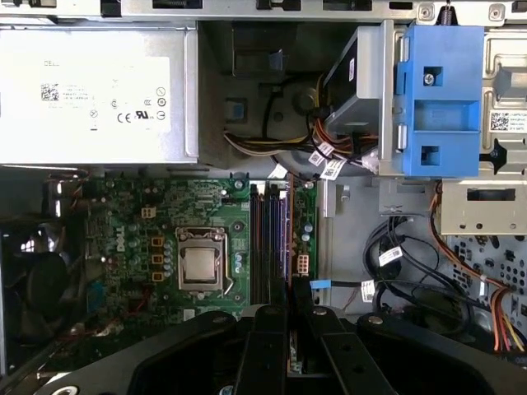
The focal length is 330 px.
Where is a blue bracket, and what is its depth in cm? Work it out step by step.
Location: (440, 74)
Edges: (435, 176), (441, 26)
Span in the image = sqrt((441 - 435)^2 + (176 - 26)^2) = 150 px
Physical span ≈ 8.1 cm
Depth = focal length * physical span / span in the image = 330 * 8.1 / 150 = 17.8 cm
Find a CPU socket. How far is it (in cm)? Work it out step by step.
Location: (202, 246)
Edges: (201, 227), (201, 290)
Span in the image = 290 - 227 = 63 px
Physical span ≈ 6.6 cm
Depth = focal length * physical span / span in the image = 330 * 6.6 / 63 = 34.6 cm
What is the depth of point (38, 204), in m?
0.263
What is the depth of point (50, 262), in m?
0.244
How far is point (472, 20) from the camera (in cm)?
17.8
